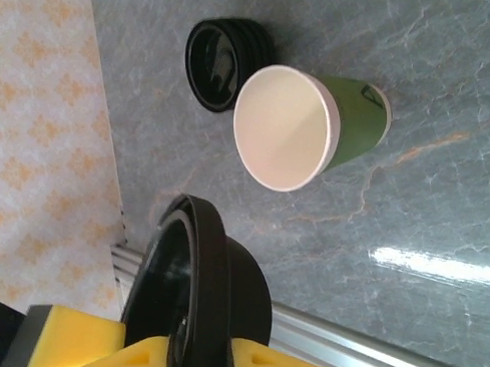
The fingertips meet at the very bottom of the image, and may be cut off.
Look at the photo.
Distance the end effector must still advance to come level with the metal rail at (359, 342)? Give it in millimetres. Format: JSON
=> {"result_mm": 226}
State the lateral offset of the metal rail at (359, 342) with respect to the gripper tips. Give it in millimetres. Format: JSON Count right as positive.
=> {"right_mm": 159}
